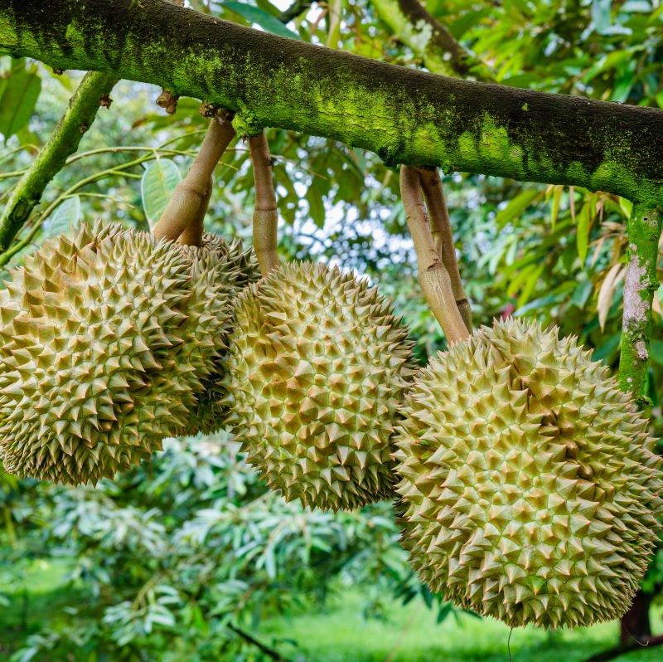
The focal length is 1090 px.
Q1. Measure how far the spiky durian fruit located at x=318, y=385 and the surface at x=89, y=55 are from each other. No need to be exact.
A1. About 35 centimeters apart.

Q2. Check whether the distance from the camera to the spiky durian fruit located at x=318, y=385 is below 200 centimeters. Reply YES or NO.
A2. YES.

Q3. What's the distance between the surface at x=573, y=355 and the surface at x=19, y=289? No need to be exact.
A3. 51 centimeters

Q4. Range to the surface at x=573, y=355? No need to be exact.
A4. It's 96 centimeters away.

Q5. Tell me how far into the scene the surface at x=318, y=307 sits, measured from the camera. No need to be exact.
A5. 103 centimeters, roughly.

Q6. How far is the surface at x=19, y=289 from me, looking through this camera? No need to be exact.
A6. The depth is 101 centimeters.

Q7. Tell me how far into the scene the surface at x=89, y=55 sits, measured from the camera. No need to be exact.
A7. Maybe 94 centimeters.

